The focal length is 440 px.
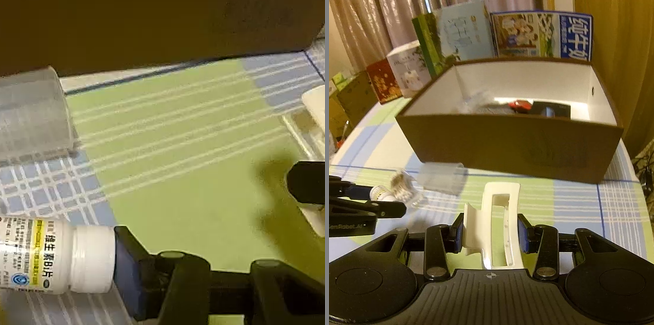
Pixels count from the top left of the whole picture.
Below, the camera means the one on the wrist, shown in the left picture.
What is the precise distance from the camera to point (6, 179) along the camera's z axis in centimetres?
23.5

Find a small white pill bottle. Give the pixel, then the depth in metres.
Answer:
(43, 255), 0.132 metres

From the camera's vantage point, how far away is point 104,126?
27.2 centimetres

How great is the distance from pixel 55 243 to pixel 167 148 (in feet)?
0.497

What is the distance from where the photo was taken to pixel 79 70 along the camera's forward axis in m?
0.278

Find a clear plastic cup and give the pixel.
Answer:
(4, 122)

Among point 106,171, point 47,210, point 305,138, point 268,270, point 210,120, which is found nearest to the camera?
point 268,270

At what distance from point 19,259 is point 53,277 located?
12 millimetres

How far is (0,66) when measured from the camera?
0.798ft

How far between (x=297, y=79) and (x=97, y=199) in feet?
0.662

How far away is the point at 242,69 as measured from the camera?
13.16 inches

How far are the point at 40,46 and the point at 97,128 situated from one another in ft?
0.203

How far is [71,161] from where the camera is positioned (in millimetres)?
254

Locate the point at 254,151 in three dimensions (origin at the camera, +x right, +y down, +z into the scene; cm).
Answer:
(6.3, -0.7, 29.8)

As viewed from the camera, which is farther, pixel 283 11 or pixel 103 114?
pixel 283 11

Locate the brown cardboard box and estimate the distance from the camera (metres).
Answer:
(92, 3), 0.226 metres

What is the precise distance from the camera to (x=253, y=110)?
12.43 inches

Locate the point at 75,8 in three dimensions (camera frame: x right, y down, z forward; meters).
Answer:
(-0.045, -0.084, 0.225)

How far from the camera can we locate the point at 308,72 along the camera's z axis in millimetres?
358

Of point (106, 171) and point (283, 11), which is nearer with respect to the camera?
point (106, 171)
